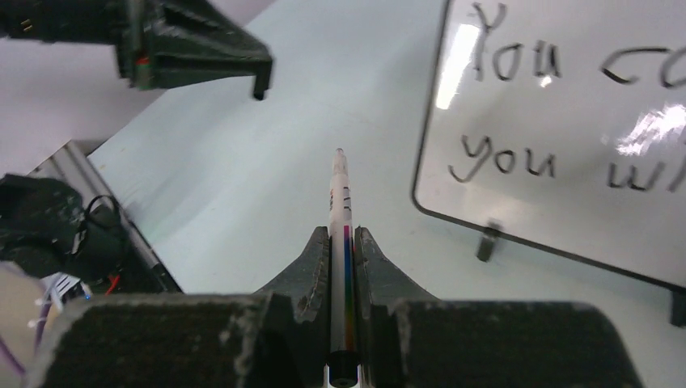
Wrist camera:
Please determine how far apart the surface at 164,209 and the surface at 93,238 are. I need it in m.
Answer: 0.094 metres
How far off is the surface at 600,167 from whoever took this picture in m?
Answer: 0.269 metres
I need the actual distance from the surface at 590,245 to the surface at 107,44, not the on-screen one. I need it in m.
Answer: 0.396 metres
